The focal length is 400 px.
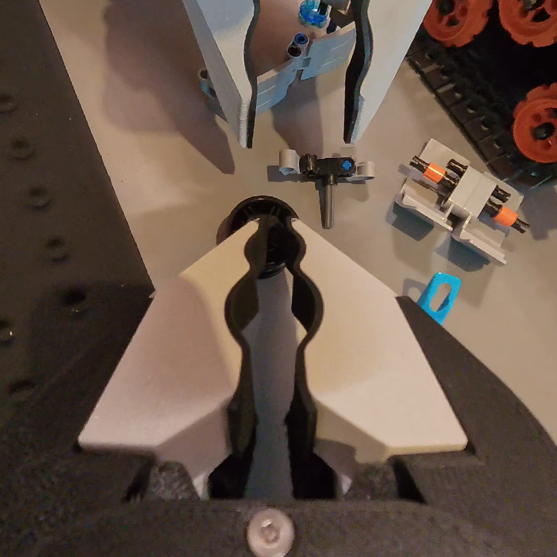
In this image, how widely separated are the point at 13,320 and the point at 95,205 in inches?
1.95

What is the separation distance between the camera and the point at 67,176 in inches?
5.93

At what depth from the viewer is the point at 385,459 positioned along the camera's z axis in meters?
0.064

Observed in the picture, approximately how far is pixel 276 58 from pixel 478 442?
7.78 inches

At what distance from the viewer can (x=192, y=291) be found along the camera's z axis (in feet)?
0.315

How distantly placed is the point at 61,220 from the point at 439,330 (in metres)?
0.134

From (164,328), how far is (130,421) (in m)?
0.022

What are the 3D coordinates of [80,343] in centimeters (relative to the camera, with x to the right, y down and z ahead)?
(-6.9, 2.2, 13.7)

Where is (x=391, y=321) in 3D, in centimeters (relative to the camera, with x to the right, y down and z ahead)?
(2.5, 0.9, 8.9)

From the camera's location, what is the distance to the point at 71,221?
14.7 cm

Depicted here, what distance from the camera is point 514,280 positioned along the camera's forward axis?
0.193 meters

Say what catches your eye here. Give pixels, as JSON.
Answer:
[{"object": "black wheel", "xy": [236, 216]}]

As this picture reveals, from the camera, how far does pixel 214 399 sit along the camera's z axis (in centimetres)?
7.1

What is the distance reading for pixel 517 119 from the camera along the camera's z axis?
7.63 inches

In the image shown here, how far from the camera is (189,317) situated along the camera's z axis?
0.088 metres
